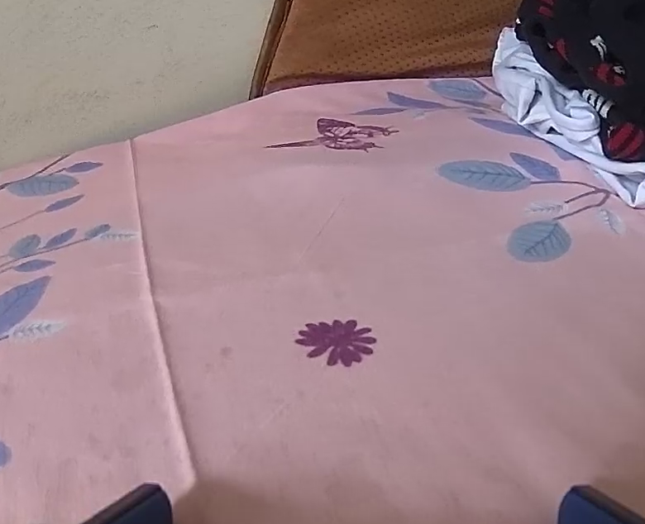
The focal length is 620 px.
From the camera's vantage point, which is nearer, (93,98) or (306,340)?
(306,340)

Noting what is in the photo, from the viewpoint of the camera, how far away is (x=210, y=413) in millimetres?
187

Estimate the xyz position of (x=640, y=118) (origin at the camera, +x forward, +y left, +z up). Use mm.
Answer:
(300, -171, 84)

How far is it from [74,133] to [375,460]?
0.371 m

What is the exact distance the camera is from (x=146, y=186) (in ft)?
1.179

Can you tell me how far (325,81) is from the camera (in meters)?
0.477

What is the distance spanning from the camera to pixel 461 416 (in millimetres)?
180

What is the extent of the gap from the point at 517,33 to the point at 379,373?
1.067 ft

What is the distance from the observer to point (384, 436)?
0.176 meters

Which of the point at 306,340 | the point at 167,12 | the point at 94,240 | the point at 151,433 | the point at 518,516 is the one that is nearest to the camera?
the point at 518,516

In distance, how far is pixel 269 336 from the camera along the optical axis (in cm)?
22.0

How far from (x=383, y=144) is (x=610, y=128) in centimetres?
13.4

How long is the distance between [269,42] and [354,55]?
2.67 inches

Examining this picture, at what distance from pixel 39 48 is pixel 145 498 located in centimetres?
37.7

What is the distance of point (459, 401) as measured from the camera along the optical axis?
0.611 ft

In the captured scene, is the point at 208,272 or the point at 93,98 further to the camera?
the point at 93,98

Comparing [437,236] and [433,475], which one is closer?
[433,475]

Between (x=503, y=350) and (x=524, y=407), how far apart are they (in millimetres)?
29

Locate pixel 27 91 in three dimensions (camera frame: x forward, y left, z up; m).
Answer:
(0.404, 0.216, 0.131)

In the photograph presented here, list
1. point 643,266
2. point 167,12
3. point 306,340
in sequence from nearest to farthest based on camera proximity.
point 306,340 → point 643,266 → point 167,12

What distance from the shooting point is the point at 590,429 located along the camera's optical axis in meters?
0.172

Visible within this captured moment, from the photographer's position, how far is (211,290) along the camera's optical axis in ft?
0.817

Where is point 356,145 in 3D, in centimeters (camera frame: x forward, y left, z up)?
(36.8, -2.0, 7.1)
